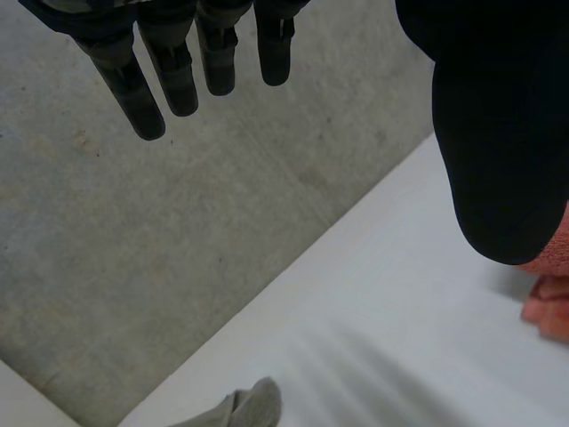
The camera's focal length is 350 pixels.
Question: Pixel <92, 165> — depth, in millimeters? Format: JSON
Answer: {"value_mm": 586}

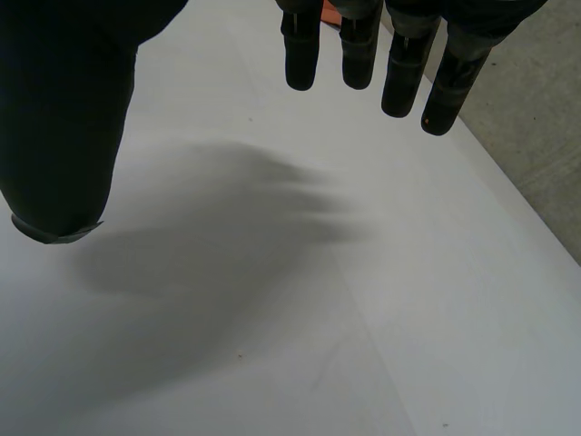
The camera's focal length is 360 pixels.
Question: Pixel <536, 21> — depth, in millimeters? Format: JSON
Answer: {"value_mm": 599}

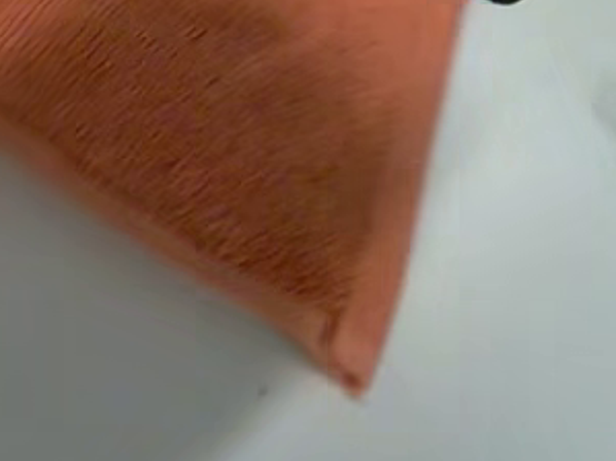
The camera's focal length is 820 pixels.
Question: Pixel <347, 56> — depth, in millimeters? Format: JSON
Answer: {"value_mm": 228}

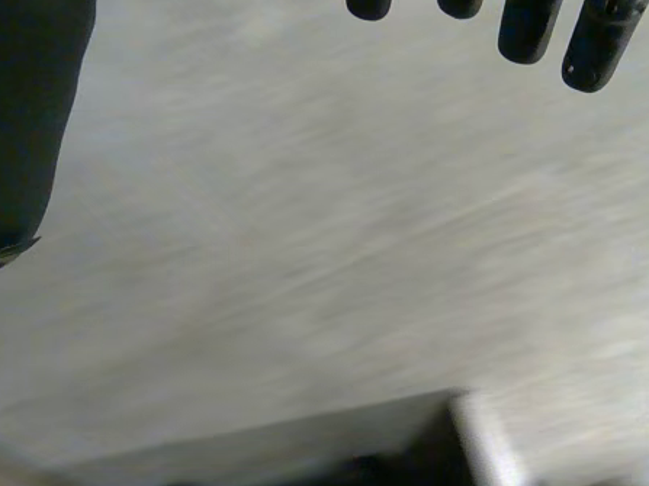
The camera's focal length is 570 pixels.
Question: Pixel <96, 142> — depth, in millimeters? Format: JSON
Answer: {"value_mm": 622}

